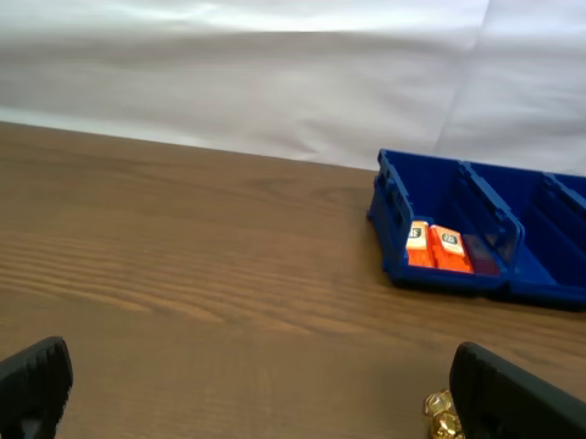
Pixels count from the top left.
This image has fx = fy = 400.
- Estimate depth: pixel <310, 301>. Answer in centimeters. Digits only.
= 36
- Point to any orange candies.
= <438, 248>
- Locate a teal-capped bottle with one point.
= Not in this picture
